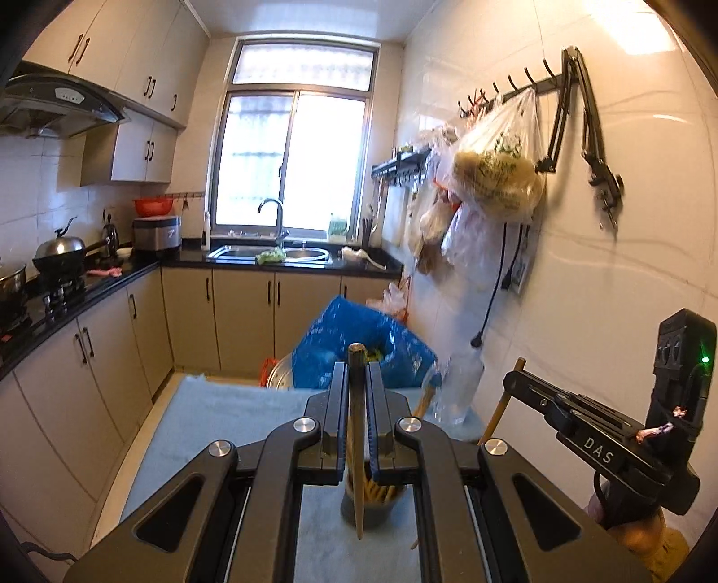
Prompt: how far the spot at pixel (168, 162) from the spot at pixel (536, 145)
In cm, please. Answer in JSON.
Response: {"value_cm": 216.1}

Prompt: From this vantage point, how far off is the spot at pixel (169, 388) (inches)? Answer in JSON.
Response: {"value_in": 54.4}

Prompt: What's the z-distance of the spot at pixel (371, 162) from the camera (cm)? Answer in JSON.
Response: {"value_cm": 183.4}

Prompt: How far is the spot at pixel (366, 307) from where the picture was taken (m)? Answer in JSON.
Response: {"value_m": 0.904}

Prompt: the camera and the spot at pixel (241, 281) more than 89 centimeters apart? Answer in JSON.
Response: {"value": true}

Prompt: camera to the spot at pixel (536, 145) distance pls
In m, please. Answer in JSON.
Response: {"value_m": 0.473}

